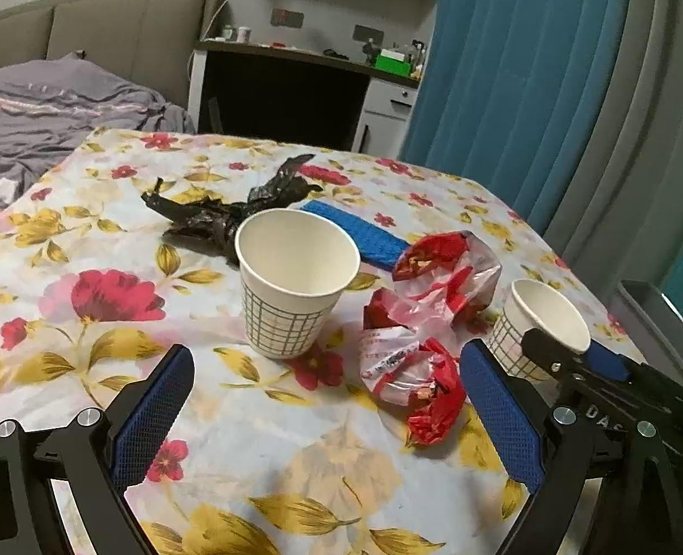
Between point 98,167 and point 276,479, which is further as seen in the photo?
point 98,167

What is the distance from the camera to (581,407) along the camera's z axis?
0.116 meters

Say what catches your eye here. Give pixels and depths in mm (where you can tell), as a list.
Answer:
- black crumpled bag [226, 211]: 280 mm
- blue strip [353, 234]
- floral tablecloth [53, 301]: 187 mm
- desk [297, 72]: 1303 mm

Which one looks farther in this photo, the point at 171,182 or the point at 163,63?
the point at 163,63

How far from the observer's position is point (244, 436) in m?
0.167

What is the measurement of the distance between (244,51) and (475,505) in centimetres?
139.1

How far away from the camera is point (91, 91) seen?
0.959 m

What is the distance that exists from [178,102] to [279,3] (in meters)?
0.774

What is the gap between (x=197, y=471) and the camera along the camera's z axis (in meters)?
0.142

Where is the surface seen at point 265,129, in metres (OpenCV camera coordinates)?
(-0.363, -0.708, 1.493)

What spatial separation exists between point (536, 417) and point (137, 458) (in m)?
0.102

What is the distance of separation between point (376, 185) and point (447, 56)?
92.1 centimetres

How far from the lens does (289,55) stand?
3.580 ft

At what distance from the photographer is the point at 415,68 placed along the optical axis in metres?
1.434

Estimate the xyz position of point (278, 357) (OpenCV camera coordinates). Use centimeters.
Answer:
(-4.0, 5.2, 21.4)

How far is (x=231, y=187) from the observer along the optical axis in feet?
1.289

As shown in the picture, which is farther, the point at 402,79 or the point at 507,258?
the point at 402,79

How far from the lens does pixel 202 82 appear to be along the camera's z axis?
1.071 metres
